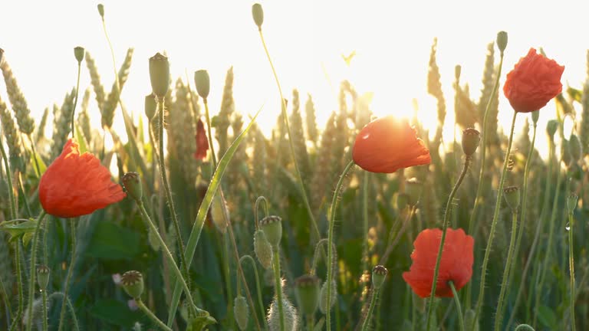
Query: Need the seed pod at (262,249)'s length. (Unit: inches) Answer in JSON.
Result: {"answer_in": 0.9}
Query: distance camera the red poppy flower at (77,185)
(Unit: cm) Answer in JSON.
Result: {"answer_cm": 67.0}
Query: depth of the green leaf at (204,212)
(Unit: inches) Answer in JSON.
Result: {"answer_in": 26.8}
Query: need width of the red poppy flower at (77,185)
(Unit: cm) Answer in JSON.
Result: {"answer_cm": 4.4}
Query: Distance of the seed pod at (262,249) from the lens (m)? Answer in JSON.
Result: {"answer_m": 0.705}
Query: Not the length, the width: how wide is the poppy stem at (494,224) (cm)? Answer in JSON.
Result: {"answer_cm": 0.3}
